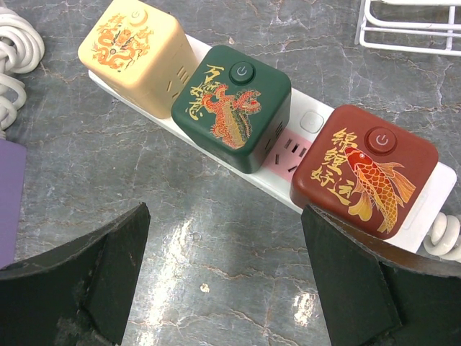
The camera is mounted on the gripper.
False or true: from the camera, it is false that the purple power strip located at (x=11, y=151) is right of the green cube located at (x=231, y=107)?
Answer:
true
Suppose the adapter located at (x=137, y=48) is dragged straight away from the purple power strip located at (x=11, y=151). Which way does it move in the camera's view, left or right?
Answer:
right
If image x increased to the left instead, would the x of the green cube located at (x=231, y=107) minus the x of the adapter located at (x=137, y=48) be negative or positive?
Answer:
negative
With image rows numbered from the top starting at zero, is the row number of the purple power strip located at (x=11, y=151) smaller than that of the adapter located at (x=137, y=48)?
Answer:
no
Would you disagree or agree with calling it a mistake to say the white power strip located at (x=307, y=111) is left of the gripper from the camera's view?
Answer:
agree
